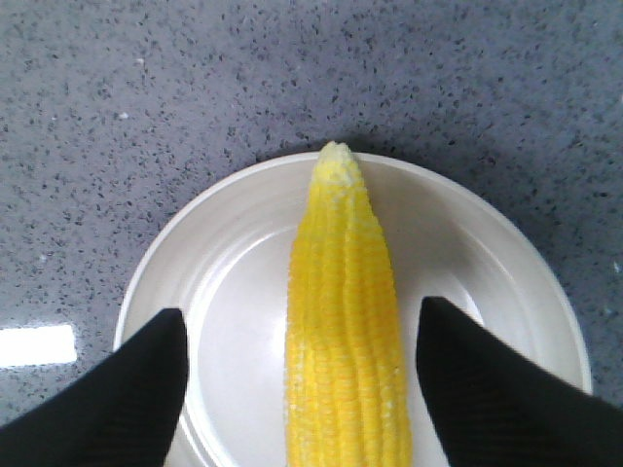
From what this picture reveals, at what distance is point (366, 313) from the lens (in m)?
0.162

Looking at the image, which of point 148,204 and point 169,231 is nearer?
point 169,231

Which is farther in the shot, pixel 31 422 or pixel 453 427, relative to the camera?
pixel 453 427

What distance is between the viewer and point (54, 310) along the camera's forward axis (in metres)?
0.235

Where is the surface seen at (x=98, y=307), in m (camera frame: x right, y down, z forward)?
(-0.097, 0.046, 0.234)

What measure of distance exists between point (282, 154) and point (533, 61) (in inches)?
4.38

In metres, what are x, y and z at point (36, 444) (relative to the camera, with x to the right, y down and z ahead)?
(-0.036, 0.032, 0.067)

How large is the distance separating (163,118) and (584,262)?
0.192m

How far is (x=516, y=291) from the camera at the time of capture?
184 mm

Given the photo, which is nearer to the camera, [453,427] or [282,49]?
[453,427]

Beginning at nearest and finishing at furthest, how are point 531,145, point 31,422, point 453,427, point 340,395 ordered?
point 31,422, point 453,427, point 340,395, point 531,145

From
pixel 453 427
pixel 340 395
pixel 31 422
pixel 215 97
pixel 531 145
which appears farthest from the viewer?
pixel 215 97

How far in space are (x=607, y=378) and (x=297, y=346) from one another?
5.52 inches

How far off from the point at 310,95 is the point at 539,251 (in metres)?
0.113

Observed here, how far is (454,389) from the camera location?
0.321 feet

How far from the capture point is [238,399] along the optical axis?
213 mm

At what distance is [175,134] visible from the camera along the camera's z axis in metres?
0.221

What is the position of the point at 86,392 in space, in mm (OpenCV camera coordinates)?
(-36, 31, 83)

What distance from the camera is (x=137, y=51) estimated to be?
0.713 ft

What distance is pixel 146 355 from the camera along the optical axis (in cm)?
9.5

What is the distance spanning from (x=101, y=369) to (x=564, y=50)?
0.672 feet

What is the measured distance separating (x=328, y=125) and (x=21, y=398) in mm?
199

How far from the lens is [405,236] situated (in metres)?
0.183
